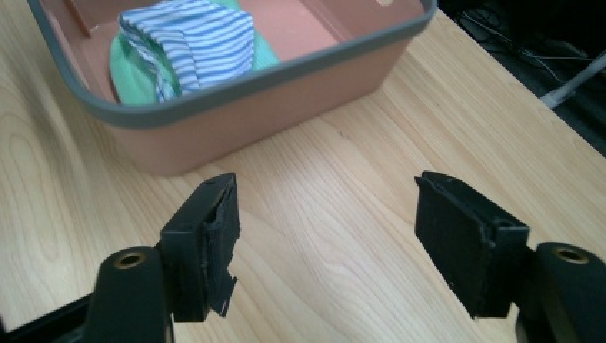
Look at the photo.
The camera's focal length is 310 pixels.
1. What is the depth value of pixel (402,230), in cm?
roughly 24.9 cm
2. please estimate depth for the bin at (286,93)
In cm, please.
roughly 21.8 cm
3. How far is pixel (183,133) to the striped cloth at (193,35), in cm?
roughly 12.7 cm
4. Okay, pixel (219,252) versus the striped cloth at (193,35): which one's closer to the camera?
pixel (219,252)
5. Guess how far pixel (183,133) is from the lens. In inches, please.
roughly 7.5 in
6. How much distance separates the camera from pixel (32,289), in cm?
roughly 18.8 cm
